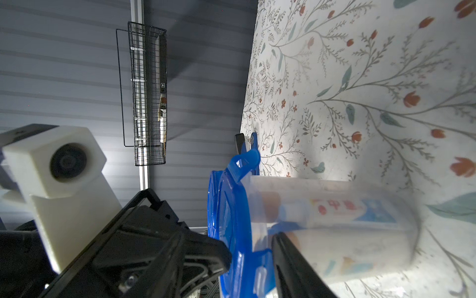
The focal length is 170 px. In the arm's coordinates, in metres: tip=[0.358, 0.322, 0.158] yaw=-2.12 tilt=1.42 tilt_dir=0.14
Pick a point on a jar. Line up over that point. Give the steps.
Jar: at (335, 232)
Where the gripper would land: (350, 239)
Error right in the picture ~ -0.003 m
Error up in the picture ~ 0.004 m
Picture right, in the arm's axes = (cos(yaw), sin(yaw)) = (cos(-2.12), sin(-2.12)) = (-0.522, -0.853)
Picture up, in the arm's axes = (-sin(yaw), cos(yaw)) = (0.853, -0.522)
Move = error right * picture right + error up * picture up = -0.003 * (-0.522, -0.853) + 0.004 * (0.853, -0.522) = (0.005, 0.000) m
Target = tip + move = (0.358, 0.322) + (0.005, 0.000) = (0.363, 0.322) m
Length of the move = sqrt(0.005**2 + 0.000**2) = 0.005 m
Lined up before the move (within 0.02 m)? 0.005 < 0.02, so yes
